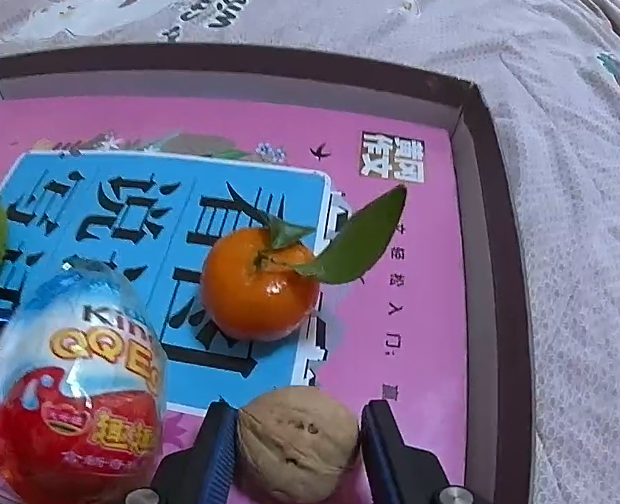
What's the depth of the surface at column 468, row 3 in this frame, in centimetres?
34.2 cm
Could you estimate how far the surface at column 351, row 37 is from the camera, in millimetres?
284 mm
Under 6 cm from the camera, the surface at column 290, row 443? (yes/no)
No
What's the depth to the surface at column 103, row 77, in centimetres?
22.7 cm
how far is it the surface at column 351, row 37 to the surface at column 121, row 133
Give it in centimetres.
16.9 cm
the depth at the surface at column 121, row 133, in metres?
0.211 m
